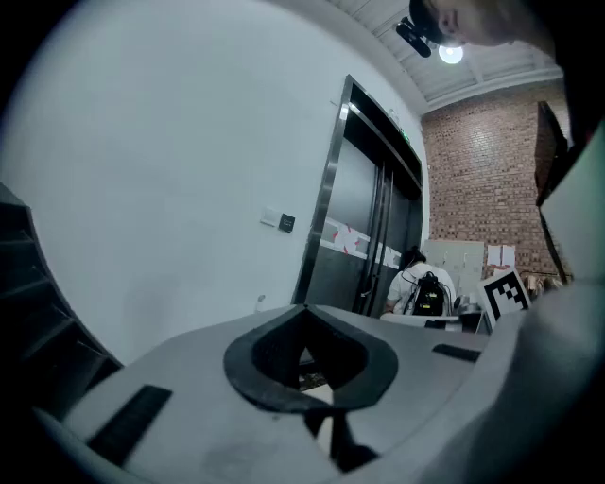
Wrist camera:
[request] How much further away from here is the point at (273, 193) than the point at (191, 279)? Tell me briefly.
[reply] It's 8.2 inches farther away.
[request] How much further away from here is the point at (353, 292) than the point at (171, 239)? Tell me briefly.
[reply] It's 34.4 inches farther away.
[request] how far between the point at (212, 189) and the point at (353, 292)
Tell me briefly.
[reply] 57.5 inches or so.
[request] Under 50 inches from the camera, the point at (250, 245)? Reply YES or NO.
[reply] YES.
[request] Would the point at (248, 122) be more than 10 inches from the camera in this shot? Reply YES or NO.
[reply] YES.
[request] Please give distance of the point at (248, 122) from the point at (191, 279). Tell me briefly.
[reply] Around 35.2 inches, point to point.
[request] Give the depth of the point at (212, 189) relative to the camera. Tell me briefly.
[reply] I'd say 23.5 inches.
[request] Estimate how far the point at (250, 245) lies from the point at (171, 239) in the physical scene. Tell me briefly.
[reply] That's roughly 14.9 inches.
